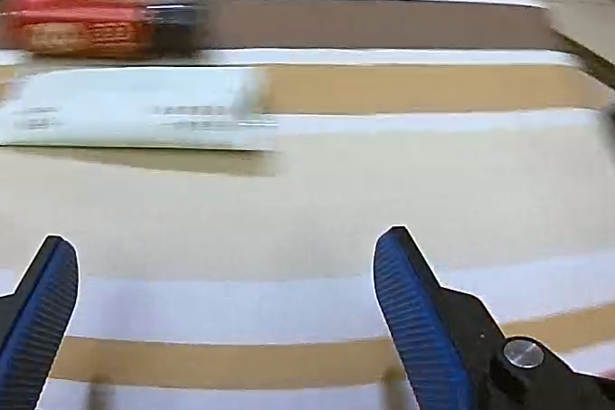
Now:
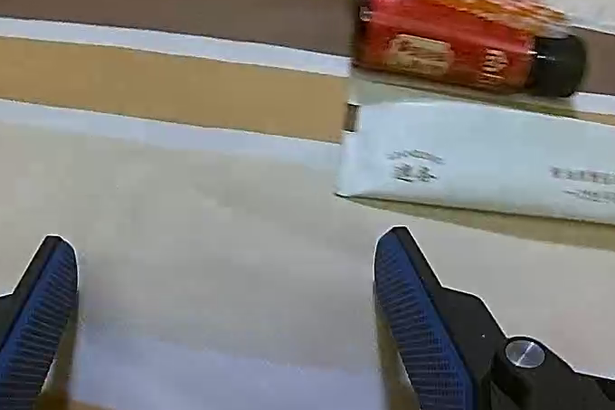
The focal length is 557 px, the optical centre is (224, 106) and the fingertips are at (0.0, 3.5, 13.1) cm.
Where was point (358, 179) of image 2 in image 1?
out of view
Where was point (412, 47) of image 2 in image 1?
[46, 32]
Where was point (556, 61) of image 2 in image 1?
[169, 23]
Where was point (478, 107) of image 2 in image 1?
[99, 69]
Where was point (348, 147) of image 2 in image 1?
out of view
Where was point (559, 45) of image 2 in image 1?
[176, 11]
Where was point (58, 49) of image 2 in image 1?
out of view
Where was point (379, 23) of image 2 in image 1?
[16, 18]
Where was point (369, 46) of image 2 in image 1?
[21, 38]
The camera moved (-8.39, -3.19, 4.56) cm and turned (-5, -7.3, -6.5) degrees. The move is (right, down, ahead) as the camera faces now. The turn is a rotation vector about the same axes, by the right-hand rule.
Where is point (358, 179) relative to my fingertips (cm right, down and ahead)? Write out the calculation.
In image 1: out of view, so can't triangulate
Estimated depth ≈ 13.6 cm
Right of the camera = (x − centre x) × depth / focal length = (358 − 224) × 13.6 / 557 = 3.3 cm
Down from the camera = (y − centre y) × depth / focal length = (179 − 106) × 13.6 / 557 = 1.8 cm
Offset = (right, down, depth) − fingertips = (3.3, 1.8, 13.6) − (0.0, 3.5, 13.1) = (3.3, -1.7, 0.5) cm
If I closed now, would that point be between the fingertips? maybe
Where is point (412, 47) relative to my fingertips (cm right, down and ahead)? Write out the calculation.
In image 1: (46, 32)
Lens distortion: small
Corrected for the turn = (46, 32) rotated by (5, 7.3, 6.5) degrees = (131, -31)
Shift in x = 131 − 412 = -281 px
Pixels from centre = 131 − 224 = -93 px
Depth = (focal length × move right − pixels from centre × move ahead) / shift = (557 × (-8.39) − (-93) × 4.56) / (-281) = (-4673.23 − (-424.08)) / (-281) = -4249.15 / (-281) = 15.1 cm
Right of the camera ≈ 5.3 cm
Down from the camera ≈ -1.7 cm
Offset = (right, down, depth) − fingertips = (5.3, -1.7, 15.1) − (0.0, 3.5, 13.1) = (5.3, -5.2, 2.0) cm
If I closed now, would that point be between the fingertips? no
